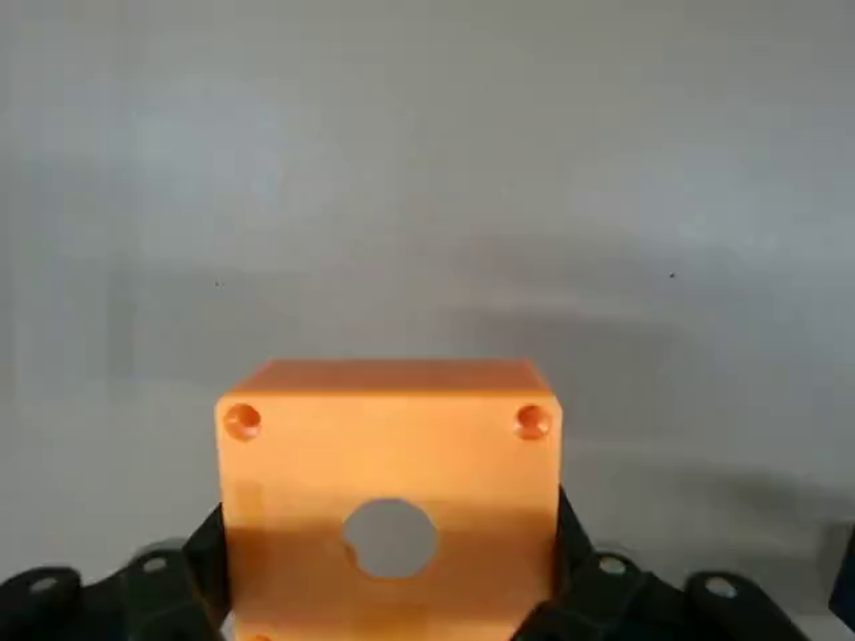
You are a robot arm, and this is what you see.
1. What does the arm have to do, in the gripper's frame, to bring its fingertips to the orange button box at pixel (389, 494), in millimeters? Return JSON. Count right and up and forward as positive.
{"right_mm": 0, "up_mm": 18, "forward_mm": -37}
